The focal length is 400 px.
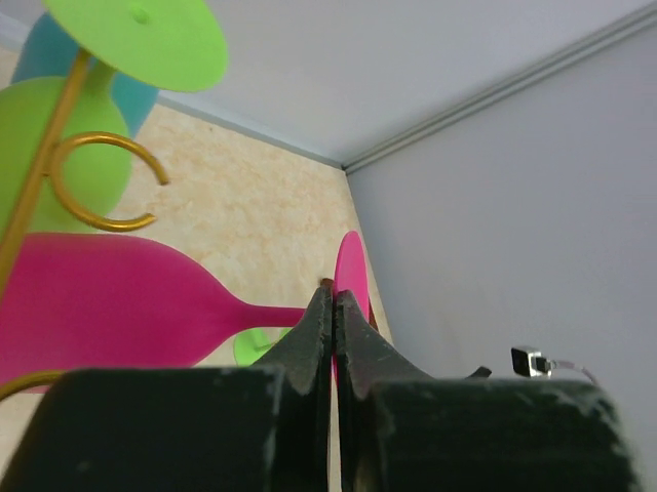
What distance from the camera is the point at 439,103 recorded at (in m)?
0.916

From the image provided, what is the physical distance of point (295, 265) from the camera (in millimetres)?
756

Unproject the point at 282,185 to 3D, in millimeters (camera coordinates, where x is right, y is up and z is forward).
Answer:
(-102, 124, 806)

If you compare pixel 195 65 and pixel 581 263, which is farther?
pixel 581 263

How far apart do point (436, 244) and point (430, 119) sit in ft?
1.001

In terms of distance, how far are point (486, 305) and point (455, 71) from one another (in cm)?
51.6

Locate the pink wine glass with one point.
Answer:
[114,297]

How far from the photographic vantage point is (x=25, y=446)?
3.1 centimetres

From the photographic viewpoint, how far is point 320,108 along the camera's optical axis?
31.86 inches

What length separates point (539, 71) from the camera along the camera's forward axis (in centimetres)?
86.1

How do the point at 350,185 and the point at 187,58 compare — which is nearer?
the point at 187,58

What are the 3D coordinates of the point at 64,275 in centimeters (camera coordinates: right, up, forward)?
(-11.1, -1.2, 16.3)

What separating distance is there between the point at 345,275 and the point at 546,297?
0.837 metres

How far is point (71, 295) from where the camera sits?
0.527 ft

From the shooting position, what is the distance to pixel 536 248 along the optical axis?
866 millimetres

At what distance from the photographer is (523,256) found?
0.881m

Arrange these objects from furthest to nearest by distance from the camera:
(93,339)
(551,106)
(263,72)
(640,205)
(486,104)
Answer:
(486,104) → (551,106) → (640,205) → (263,72) → (93,339)

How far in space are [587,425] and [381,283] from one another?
1.035m

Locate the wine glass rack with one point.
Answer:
[50,149]
